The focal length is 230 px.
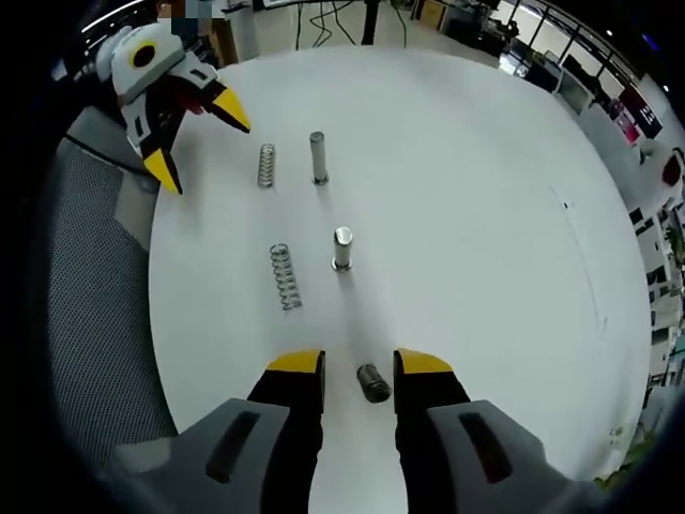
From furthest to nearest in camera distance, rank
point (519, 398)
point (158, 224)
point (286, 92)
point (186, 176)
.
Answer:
point (286, 92) > point (186, 176) > point (158, 224) > point (519, 398)

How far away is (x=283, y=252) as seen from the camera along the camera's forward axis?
192mm

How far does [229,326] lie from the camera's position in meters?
0.17

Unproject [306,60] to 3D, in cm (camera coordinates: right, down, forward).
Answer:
(-8.9, -38.8, 32.6)

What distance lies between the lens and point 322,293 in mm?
182

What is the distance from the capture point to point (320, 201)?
0.695ft

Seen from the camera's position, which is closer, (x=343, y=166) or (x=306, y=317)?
(x=306, y=317)

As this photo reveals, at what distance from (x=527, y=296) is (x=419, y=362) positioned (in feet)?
0.65

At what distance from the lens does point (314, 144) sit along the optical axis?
166 millimetres

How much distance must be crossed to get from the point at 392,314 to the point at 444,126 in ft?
0.88

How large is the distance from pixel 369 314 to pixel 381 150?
0.18 metres

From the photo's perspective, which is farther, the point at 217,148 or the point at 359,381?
the point at 217,148

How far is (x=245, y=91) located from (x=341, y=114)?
0.627 ft

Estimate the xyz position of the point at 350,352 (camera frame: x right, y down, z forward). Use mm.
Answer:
(-1, 78, 167)

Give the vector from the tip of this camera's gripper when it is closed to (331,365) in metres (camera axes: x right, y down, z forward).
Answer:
(-0.020, 0.026, 0.038)

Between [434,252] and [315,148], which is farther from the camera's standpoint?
[434,252]

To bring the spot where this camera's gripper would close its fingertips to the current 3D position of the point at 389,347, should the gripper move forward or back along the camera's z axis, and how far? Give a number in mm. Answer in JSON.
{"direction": "forward", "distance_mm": 45}

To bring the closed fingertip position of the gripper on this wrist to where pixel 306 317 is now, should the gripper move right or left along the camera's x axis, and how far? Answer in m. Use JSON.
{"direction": "left", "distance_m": 0.040}

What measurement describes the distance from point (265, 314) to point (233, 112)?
17.7cm

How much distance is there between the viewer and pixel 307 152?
23.3 centimetres

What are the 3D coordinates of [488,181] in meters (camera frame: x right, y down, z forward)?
(0.174, -0.091, 0.239)

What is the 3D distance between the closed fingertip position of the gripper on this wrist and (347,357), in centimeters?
4.5

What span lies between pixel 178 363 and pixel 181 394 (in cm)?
3.2

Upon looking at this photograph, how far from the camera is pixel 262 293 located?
17.9 centimetres

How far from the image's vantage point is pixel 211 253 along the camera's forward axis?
18.8cm

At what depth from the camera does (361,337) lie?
172mm

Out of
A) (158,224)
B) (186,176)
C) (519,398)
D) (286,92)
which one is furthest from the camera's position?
(286,92)
